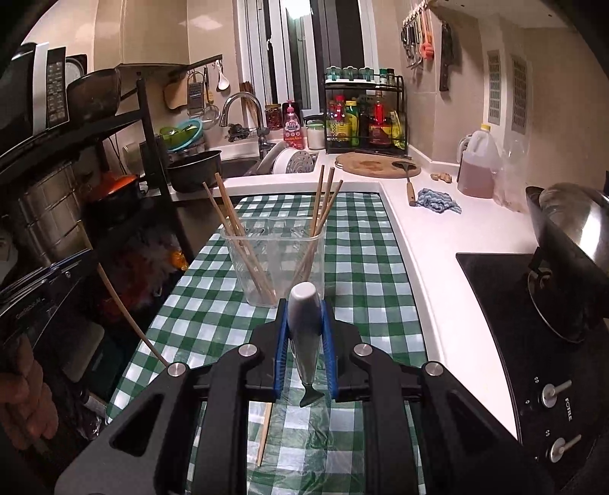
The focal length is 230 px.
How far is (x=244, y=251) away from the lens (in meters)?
0.33

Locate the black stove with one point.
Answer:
[506,305]

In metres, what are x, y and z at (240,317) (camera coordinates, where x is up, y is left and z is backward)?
(-0.120, 0.112, -0.389)

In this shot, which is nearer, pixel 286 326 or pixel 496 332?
pixel 286 326

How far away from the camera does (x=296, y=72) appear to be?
1057 mm

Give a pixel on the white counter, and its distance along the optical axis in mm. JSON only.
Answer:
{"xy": [438, 236], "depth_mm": 447}

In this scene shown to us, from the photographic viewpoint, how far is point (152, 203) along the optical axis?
0.78 meters

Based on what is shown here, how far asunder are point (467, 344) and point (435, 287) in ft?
0.38

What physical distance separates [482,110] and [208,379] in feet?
3.37

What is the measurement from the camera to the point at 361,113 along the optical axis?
99.4 cm

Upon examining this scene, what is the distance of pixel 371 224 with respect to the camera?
1.983ft

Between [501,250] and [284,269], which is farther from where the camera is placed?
[501,250]

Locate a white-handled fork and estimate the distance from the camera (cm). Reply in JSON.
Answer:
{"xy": [305, 343], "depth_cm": 11.0}

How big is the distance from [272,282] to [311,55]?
129.0cm

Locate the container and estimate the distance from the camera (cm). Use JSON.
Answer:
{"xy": [278, 267], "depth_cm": 34.6}

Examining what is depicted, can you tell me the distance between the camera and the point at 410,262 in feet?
1.33

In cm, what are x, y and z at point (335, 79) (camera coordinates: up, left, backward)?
(79.5, -14.6, -87.8)

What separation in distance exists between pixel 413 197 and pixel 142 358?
28.19 inches

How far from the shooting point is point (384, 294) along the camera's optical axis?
407 mm

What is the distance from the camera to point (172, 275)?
38.35 inches

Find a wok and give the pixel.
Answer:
(567, 248)
